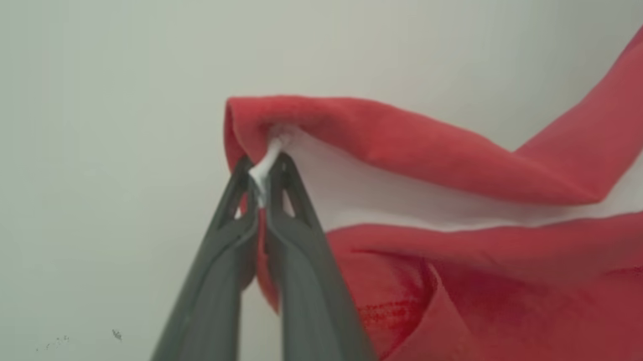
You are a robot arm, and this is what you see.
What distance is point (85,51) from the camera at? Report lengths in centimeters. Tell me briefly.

I'd estimate 32.1 cm.

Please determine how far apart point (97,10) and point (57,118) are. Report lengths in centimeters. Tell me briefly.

The distance is about 10.4 cm.

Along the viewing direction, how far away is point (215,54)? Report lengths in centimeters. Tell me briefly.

I'd say 37.9 cm.

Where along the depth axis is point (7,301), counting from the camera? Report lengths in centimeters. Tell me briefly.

It's about 24.7 cm away.

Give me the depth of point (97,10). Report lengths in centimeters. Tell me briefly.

The camera is 32.4 cm from point (97,10).

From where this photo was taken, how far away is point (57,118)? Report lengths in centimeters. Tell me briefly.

Close to 30.8 cm.

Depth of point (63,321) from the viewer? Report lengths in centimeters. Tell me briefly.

Its depth is about 28.9 cm.

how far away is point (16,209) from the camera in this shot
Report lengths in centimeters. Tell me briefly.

I'd say 26.9 cm.

